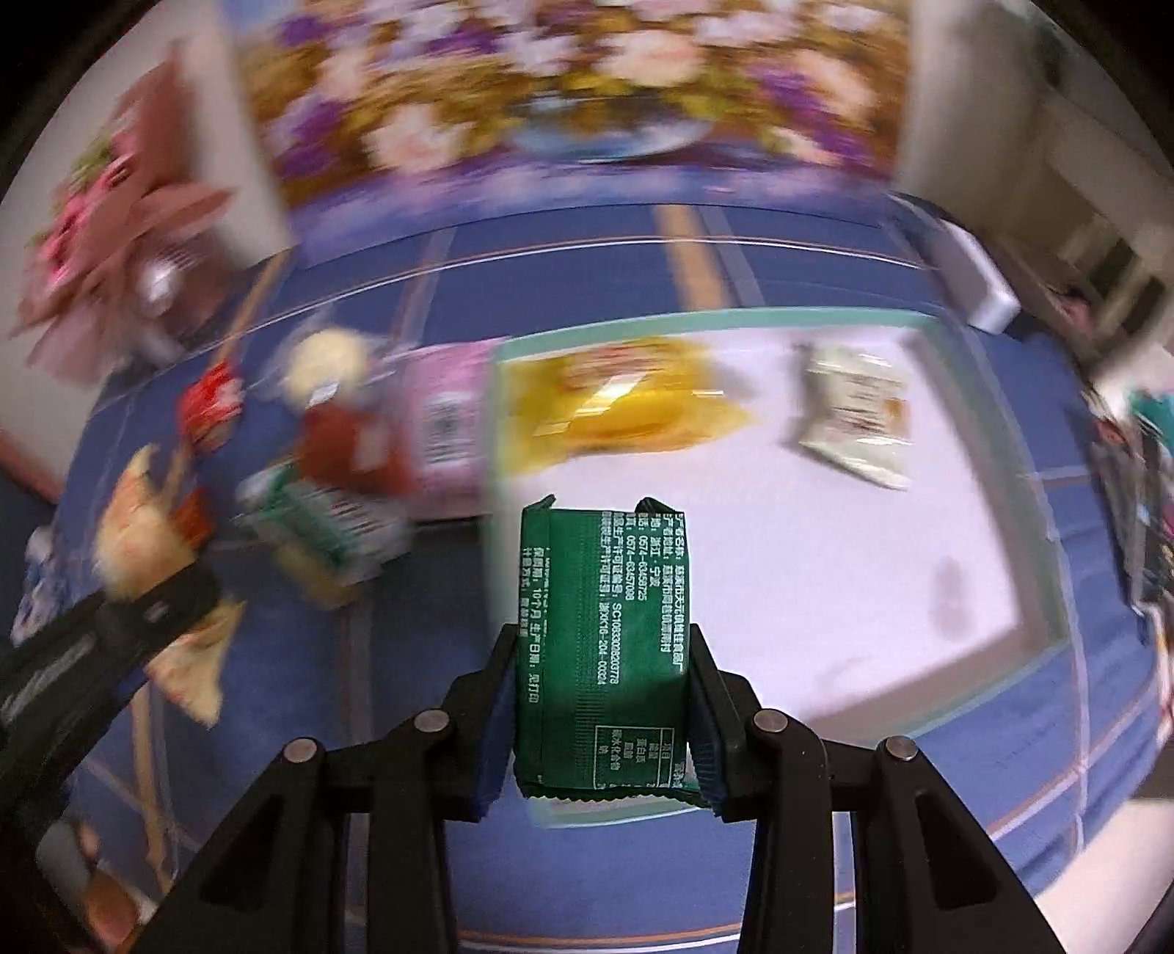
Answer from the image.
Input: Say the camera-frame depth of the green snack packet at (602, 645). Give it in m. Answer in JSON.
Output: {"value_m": 0.096}
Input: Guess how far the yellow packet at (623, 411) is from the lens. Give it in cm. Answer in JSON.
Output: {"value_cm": 18.9}
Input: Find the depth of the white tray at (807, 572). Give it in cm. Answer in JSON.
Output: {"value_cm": 19.2}
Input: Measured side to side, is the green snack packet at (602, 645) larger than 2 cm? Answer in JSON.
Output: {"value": true}
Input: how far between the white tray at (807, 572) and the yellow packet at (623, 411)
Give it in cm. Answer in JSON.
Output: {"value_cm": 11.2}
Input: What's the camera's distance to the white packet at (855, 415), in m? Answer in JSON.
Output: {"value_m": 0.201}
